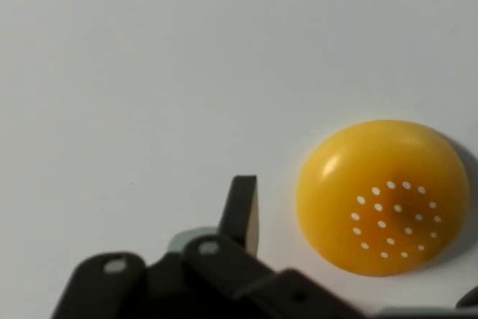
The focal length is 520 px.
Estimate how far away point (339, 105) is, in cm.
20.6
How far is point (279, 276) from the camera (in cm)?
9.7
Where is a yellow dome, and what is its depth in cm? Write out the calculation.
Position in the image: (382, 192)
Opposite edges: (296, 198), (469, 198)
Span in the image = 469 - 296 = 173 px
Real span: about 6.9 cm
Distance = focal length * real span / span in the image = 520 * 6.9 / 173 = 20.7 cm
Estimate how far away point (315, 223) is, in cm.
21.1
